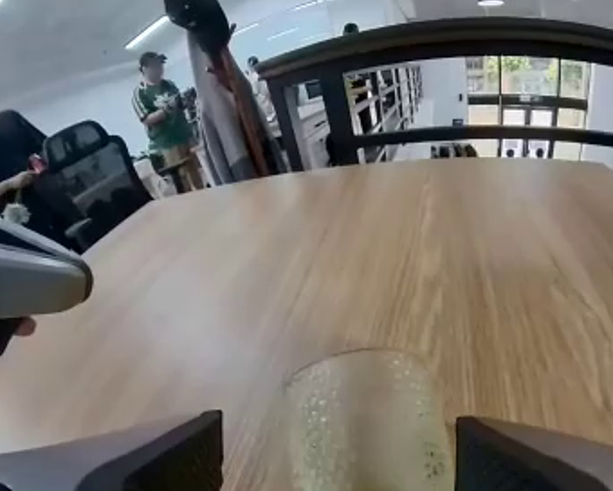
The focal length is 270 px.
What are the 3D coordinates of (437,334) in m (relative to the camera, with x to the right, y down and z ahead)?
(0.095, 0.064, 0.176)

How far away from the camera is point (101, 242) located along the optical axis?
648 mm

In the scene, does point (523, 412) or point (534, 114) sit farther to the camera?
point (534, 114)

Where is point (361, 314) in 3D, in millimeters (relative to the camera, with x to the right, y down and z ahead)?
(45, 57, 214)

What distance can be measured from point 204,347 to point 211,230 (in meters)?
0.267

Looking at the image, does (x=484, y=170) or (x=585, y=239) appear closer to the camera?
(x=585, y=239)

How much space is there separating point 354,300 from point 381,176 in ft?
0.984

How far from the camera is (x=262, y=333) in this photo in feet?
0.752

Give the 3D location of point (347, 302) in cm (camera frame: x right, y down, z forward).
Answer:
(3.5, 5.0, 23.1)

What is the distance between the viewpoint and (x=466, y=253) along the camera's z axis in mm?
240

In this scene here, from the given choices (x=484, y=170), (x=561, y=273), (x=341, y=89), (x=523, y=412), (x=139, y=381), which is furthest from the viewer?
(x=341, y=89)

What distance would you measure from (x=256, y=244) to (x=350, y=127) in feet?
1.368

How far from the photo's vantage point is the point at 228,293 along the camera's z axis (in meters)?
0.294

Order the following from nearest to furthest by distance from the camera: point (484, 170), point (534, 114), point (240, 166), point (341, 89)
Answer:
point (484, 170)
point (341, 89)
point (240, 166)
point (534, 114)

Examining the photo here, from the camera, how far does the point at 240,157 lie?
97.8 centimetres

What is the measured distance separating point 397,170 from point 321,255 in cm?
26.2

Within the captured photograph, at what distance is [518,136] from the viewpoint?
1.640ft

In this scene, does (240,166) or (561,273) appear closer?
(561,273)

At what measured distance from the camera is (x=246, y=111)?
2.976 ft

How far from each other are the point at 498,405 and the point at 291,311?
0.180m

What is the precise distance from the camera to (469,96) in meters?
4.908

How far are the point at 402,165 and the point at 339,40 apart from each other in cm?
32.0

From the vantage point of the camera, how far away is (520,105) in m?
4.519
